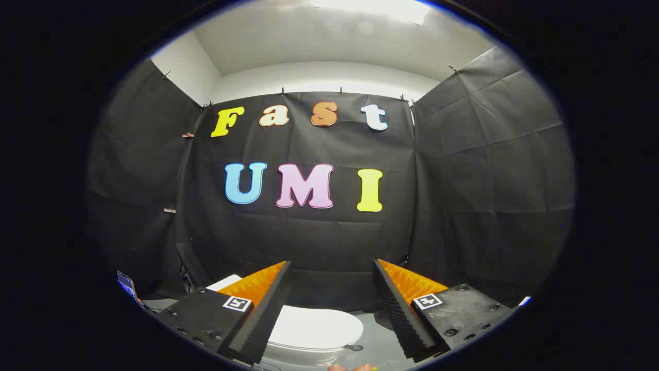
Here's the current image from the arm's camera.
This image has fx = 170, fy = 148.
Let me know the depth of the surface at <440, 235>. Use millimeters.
roughly 799mm
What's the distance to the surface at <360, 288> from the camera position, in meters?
roughly 0.961m
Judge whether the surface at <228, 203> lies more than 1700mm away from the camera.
no
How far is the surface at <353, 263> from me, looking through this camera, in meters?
roughly 0.979m
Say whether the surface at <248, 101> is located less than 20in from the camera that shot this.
no
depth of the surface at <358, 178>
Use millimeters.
roughly 1042mm
